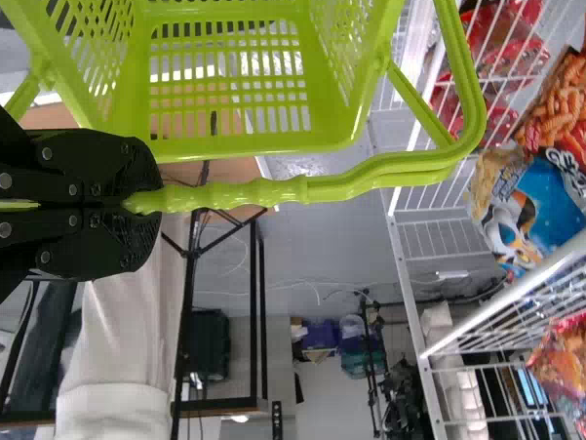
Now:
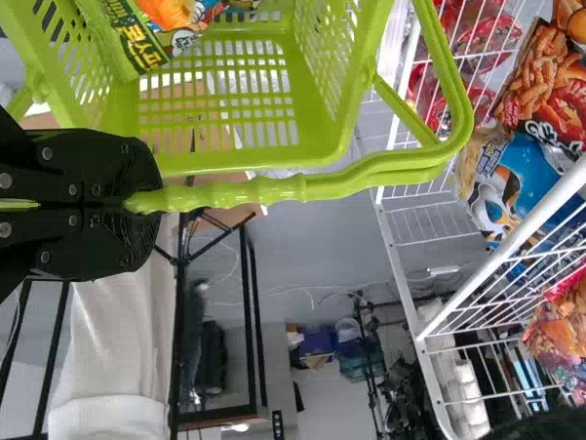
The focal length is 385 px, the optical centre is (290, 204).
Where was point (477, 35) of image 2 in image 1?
[503, 57]
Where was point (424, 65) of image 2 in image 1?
[447, 85]
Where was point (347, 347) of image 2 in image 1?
[350, 344]
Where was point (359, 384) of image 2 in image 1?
[359, 381]
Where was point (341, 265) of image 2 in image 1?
[349, 264]
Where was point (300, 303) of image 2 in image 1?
[306, 298]
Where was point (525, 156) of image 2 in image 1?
[543, 184]
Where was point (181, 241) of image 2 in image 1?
[192, 234]
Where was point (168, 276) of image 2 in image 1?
[177, 269]
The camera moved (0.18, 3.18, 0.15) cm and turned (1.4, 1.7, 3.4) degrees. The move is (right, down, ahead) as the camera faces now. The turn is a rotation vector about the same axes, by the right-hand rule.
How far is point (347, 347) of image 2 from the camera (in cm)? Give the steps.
Same point in image 1: (350, 344)
Lens distortion: small
Corrected for the turn = (350, 344) rotated by (-1.4, -1.7, -3.4) degrees = (347, 351)
Disparity in y = 351 − 347 = 4 px, too small to triangulate
Depth ≈ 370.5 cm
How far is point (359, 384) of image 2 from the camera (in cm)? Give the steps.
Same point in image 1: (359, 381)
Lens distortion: small
Corrected for the turn = (359, 381) rotated by (-1.4, -1.7, -3.4) degrees = (359, 387)
Disparity in y = 387 − 384 = 3 px, too small to triangulate
Depth ≈ 396.6 cm
